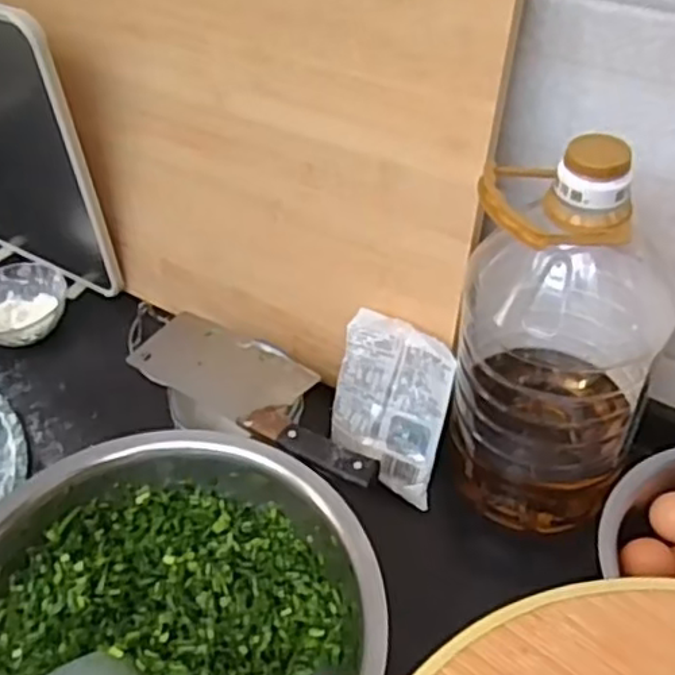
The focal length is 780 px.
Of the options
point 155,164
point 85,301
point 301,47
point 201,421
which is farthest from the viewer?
point 85,301

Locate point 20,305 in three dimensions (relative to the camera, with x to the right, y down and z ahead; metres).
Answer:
(-0.390, -0.039, 0.950)

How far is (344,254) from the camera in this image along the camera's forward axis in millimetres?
737

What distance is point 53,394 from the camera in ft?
2.829

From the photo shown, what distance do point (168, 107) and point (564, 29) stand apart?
387mm

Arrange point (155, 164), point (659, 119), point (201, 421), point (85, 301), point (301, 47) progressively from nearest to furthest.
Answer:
1. point (659, 119)
2. point (301, 47)
3. point (201, 421)
4. point (155, 164)
5. point (85, 301)

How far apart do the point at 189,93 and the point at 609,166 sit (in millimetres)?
422

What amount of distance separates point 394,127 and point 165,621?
17.33 inches

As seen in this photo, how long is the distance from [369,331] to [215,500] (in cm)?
21.0

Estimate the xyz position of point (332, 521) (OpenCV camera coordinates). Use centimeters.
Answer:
(-0.4, 14.7, 61.9)

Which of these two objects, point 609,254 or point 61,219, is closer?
point 609,254

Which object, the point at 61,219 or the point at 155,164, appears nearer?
the point at 155,164

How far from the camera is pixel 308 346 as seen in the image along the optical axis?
0.819 metres

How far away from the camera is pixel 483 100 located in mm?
595

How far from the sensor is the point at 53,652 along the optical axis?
1.931 ft

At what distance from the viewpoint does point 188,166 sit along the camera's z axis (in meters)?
0.795

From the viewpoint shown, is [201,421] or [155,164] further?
[155,164]

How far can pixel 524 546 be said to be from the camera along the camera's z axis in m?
0.732

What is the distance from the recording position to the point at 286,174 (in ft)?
2.409

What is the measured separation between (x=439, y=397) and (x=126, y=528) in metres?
0.302

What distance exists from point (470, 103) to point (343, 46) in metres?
0.120

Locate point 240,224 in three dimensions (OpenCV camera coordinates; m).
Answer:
(-0.100, -0.116, 0.799)

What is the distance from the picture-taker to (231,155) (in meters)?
0.759
